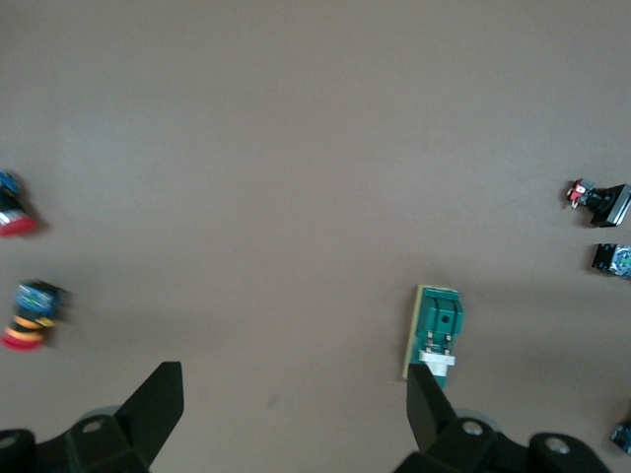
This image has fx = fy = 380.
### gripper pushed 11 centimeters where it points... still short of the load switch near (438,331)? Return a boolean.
True

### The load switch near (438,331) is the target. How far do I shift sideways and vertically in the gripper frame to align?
Right 14.6 centimeters and down 6.5 centimeters.

